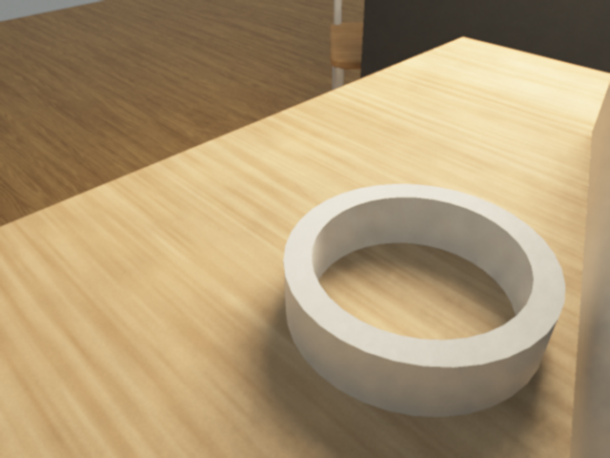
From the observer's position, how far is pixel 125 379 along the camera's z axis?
17.4 cm

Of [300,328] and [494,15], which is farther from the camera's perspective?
[494,15]

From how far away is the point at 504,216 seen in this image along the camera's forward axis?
0.670 feet

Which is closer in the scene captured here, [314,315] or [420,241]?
[314,315]

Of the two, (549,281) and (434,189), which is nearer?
(549,281)

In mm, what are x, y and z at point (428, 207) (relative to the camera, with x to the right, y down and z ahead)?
(51, -9, 217)

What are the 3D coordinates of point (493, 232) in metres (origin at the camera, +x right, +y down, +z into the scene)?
(0.073, 0.001, 0.204)

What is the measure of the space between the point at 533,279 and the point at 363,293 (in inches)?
2.42

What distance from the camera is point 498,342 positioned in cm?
15.4

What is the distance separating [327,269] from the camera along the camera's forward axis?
0.217 meters

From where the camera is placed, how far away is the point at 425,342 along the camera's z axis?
0.155m

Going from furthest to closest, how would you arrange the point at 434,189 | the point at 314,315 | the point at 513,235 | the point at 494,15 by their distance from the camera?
the point at 494,15 → the point at 434,189 → the point at 513,235 → the point at 314,315

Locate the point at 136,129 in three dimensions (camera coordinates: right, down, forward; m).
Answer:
(-0.746, -0.442, 2.335)

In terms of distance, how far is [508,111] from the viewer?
0.336 meters

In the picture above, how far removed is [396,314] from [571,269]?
0.078 metres

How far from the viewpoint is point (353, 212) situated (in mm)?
213

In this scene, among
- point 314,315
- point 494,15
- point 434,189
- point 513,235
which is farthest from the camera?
point 494,15

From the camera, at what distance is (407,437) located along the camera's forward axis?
0.514 ft

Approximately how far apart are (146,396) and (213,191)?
120 millimetres

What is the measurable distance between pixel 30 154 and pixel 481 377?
2.358 meters

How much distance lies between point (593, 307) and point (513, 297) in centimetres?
3.0

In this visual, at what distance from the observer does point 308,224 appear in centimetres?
20.1

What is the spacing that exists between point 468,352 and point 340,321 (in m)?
0.038
